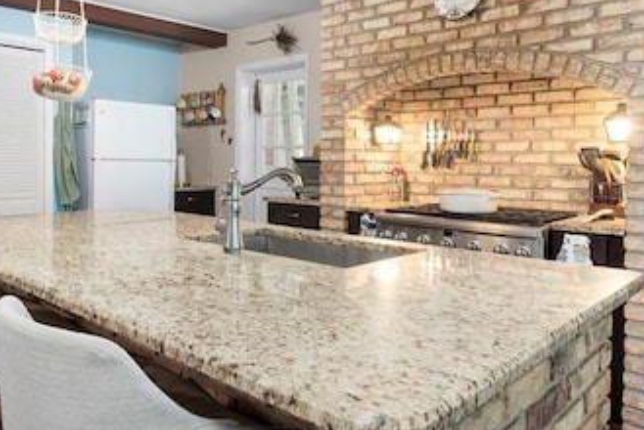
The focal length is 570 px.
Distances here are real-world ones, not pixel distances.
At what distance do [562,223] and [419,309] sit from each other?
1.94 m

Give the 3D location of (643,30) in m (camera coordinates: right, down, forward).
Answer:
(1.39, -0.81, 2.54)

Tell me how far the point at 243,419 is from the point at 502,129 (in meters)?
2.88

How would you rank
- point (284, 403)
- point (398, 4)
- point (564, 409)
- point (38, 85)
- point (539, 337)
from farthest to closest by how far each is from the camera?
point (398, 4)
point (38, 85)
point (564, 409)
point (539, 337)
point (284, 403)

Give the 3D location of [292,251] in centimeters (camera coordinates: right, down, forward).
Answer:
(-12, 14, 224)

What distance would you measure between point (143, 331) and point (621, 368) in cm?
245

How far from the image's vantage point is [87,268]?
1501 mm

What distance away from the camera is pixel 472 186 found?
379cm

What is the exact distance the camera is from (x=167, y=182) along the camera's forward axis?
5.29 metres

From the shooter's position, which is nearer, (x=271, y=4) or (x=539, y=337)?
(x=539, y=337)

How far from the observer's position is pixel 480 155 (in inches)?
147

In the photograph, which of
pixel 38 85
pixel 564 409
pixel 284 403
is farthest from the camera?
pixel 38 85

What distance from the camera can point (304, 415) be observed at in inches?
28.6

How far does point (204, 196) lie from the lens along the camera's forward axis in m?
5.63

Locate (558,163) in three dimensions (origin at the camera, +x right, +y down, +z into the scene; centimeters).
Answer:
(136, -31, 341)

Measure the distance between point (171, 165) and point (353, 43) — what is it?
8.06 feet

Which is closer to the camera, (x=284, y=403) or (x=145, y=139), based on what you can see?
(x=284, y=403)

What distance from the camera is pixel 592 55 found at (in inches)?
106

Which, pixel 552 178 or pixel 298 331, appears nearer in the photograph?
pixel 298 331

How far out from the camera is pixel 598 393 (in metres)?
1.55

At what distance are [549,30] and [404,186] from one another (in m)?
1.51

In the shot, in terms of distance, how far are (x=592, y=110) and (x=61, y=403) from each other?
3188 millimetres

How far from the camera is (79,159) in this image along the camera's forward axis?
4894 millimetres
